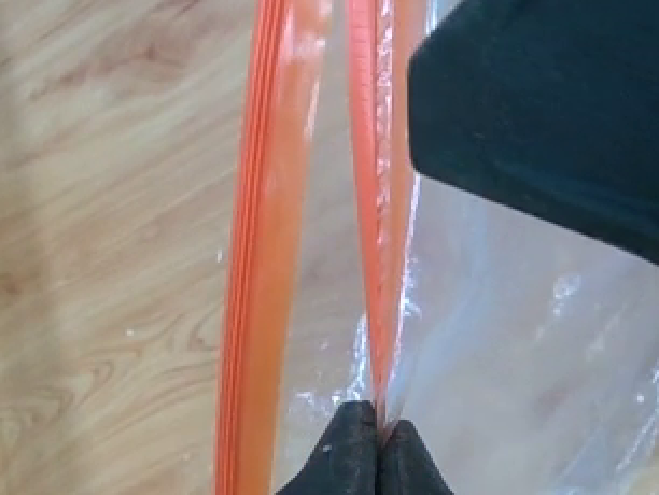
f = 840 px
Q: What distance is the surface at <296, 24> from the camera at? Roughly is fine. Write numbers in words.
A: Twelve centimetres
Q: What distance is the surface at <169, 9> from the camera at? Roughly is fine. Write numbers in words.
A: Fifty-one centimetres
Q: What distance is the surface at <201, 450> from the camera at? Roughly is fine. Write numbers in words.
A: Forty-one centimetres
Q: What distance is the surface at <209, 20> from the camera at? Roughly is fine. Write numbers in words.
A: Fifty centimetres
